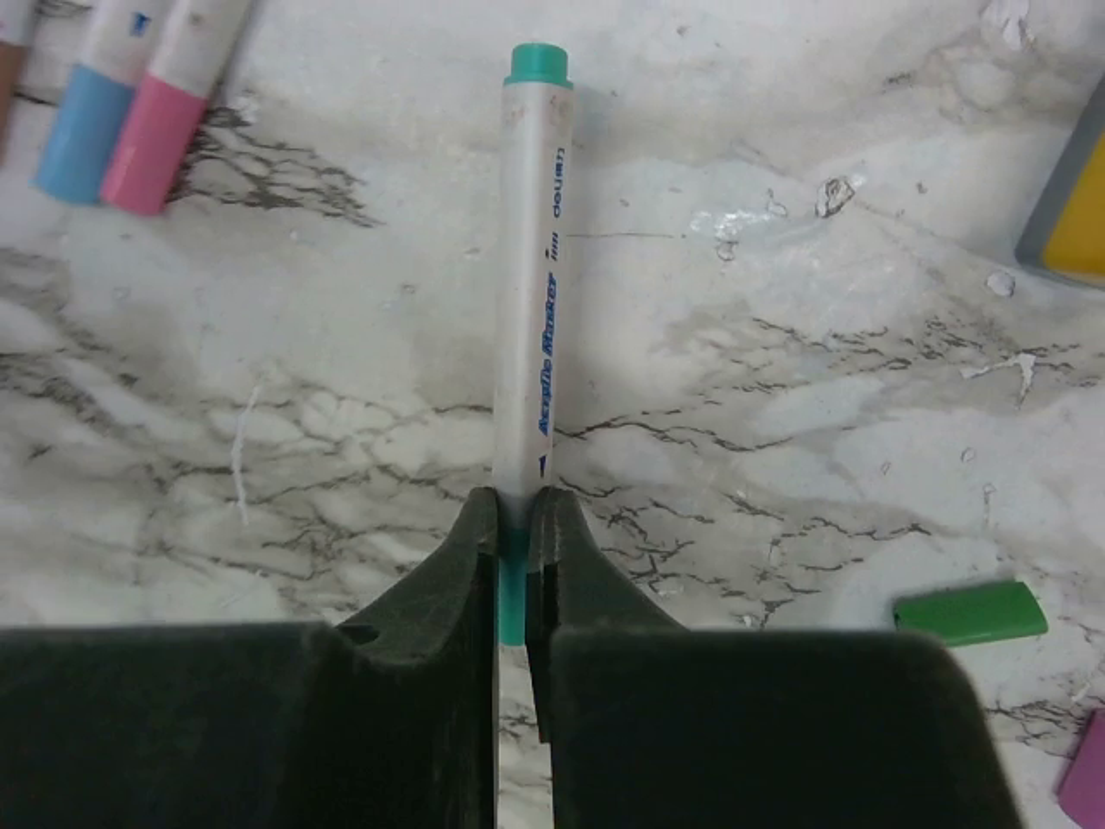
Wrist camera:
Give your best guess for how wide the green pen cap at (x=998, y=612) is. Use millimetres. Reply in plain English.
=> For the green pen cap at (x=998, y=612), the width is 13 millimeters.
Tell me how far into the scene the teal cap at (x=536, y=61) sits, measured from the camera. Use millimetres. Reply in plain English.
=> The distance from the camera to the teal cap at (x=536, y=61) is 116 millimeters.
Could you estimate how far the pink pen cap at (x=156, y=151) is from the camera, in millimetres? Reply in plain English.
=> The pink pen cap at (x=156, y=151) appears at a camera distance of 148 millimeters.
